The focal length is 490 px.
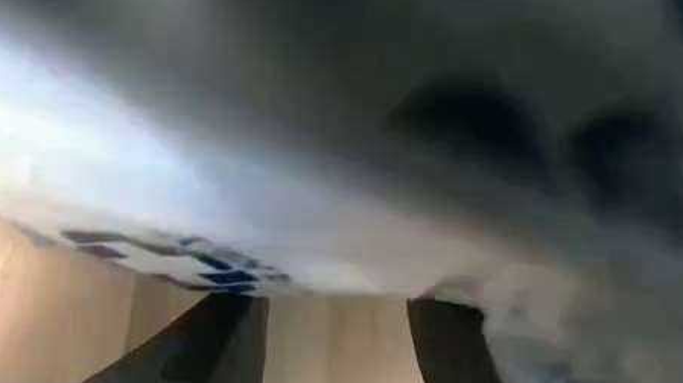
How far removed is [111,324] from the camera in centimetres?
9.8

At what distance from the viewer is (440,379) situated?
8.8 centimetres

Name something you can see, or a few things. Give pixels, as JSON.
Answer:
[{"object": "pouch", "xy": [411, 104]}]

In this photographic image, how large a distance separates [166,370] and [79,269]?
5.1 centimetres

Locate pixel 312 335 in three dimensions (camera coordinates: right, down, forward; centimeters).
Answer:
(-0.8, 3.6, 12.2)

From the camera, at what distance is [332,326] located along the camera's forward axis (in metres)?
0.126

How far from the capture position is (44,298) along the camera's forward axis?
0.093 metres

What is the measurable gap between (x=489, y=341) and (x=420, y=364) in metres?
0.028

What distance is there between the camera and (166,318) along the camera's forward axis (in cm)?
10.4

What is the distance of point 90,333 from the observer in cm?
9.6

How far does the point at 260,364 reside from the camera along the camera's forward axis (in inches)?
3.62

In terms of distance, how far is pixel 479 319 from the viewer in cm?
7.8

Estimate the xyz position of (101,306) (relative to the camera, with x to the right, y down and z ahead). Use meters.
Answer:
(-0.050, 0.024, 0.098)

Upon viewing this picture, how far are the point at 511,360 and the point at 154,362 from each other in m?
0.047

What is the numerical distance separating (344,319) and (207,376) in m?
0.072
